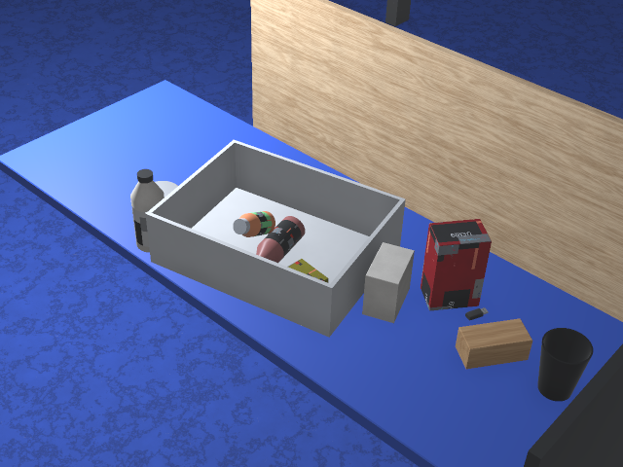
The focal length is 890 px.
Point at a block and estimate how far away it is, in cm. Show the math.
Location: (494, 343)
Edges: (457, 348), (531, 338)
Apparent size = sqrt((531 - 457)**2 + (348 - 338)**2) = 75 px
Actual size ~ 12.9 cm
Depth = focal length * actual size / apparent size = 890 * 12.9 / 75 = 153.1 cm
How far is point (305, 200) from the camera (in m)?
1.859
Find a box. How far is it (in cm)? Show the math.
Location: (387, 282)
Edges: (377, 319), (396, 246)
Apparent size = sqrt((396 - 377)**2 + (319 - 246)**2) = 75 px
Actual size ~ 13.8 cm
Depth = focal length * actual size / apparent size = 890 * 13.8 / 75 = 163.8 cm
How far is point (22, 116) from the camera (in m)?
3.368
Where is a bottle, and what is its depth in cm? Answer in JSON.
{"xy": [254, 224], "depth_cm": 167.7}
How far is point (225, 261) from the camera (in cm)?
163.1
